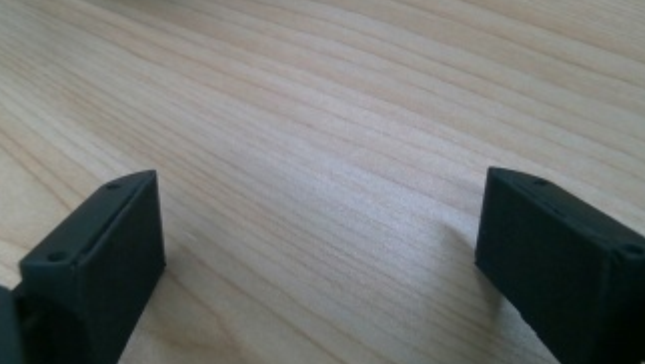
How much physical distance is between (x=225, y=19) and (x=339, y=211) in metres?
0.076

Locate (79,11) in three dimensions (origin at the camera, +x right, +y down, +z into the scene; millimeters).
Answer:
(-81, -57, 136)

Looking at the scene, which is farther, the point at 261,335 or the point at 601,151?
the point at 601,151

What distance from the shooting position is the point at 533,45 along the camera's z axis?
0.143 m

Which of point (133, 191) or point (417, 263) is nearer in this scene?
point (133, 191)

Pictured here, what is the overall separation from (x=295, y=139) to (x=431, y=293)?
0.171 ft

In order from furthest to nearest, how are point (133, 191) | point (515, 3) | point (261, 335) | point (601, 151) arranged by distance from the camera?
point (515, 3) → point (601, 151) → point (261, 335) → point (133, 191)

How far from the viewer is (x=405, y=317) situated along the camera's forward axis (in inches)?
3.97

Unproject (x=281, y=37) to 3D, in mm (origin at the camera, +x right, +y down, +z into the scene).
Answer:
(-13, -46, 137)

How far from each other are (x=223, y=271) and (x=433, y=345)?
50mm

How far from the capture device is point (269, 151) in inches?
4.62

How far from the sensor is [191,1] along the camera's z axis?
0.464 feet

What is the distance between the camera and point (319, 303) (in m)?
0.101

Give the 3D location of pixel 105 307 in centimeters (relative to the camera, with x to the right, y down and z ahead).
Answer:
(-3.3, 1.9, 6.3)

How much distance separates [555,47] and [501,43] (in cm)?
1.7

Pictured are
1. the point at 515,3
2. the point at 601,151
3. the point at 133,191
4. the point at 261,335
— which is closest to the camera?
the point at 133,191

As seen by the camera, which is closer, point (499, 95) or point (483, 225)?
point (483, 225)

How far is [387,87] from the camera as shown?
131mm

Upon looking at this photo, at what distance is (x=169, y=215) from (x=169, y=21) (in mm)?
69

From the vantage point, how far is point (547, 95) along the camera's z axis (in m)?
0.134

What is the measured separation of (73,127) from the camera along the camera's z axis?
4.56 inches

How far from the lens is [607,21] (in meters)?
0.150

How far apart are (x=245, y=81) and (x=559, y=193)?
8.6 cm
